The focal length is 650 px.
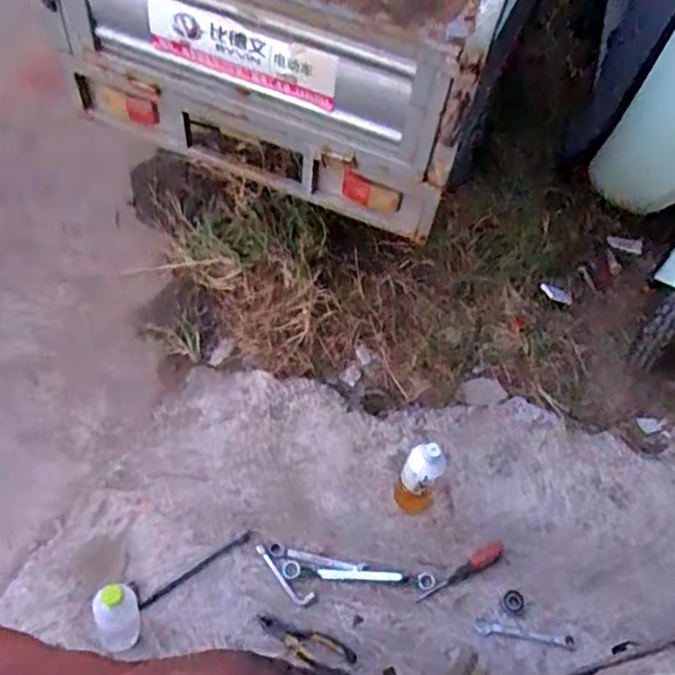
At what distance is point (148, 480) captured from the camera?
138.4cm

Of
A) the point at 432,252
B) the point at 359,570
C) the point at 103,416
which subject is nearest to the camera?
the point at 359,570

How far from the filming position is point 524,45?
7.325 ft

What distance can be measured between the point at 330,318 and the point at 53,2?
0.939m

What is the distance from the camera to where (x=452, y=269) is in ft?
5.606

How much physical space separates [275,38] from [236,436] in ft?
2.691

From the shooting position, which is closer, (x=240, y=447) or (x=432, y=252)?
(x=240, y=447)

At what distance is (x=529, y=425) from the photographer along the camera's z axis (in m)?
1.538

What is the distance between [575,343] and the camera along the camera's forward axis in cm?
163.3

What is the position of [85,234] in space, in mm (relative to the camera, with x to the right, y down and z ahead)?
(-631, -257, 1624)

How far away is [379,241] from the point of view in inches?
65.01

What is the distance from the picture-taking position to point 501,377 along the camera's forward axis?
1596mm

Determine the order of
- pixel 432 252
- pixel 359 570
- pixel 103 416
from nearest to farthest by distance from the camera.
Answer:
pixel 359 570 → pixel 103 416 → pixel 432 252

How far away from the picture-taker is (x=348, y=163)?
1.485 metres

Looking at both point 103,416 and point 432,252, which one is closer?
point 103,416

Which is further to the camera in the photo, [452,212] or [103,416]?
[452,212]

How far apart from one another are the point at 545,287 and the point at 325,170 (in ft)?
2.206

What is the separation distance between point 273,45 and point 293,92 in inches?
4.54

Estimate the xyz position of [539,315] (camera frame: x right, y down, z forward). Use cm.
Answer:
(52.8, -5.8, 169.5)

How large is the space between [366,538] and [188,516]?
0.380 m

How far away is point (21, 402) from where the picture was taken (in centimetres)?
148.8

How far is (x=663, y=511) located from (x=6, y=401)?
5.163ft

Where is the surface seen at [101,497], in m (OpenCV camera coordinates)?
(-0.494, 0.335, 1.361)
